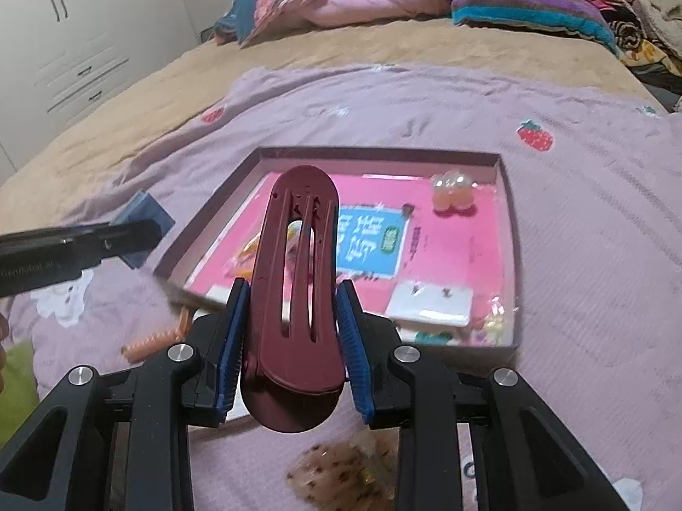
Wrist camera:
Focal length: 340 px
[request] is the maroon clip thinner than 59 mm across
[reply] yes
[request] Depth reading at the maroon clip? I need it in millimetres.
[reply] I'd say 86 mm.
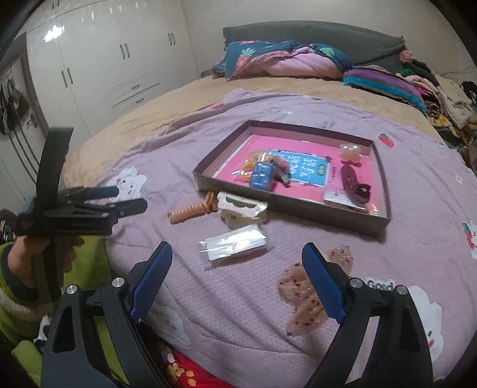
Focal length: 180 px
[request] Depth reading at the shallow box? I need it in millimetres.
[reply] I'd say 298 mm.
